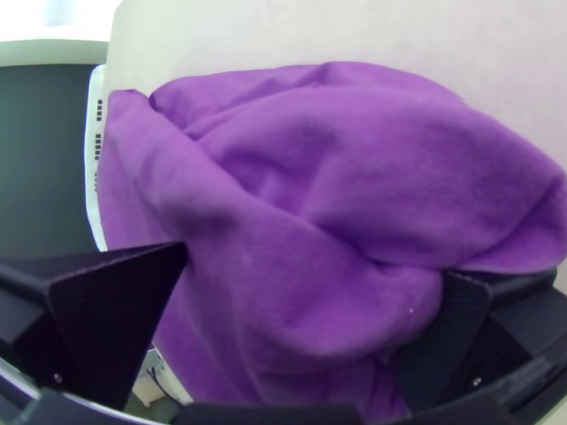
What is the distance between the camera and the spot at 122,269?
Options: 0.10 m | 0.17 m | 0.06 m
0.06 m
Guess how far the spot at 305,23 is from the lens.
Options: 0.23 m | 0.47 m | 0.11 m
0.11 m
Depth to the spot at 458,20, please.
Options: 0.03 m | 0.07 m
0.07 m
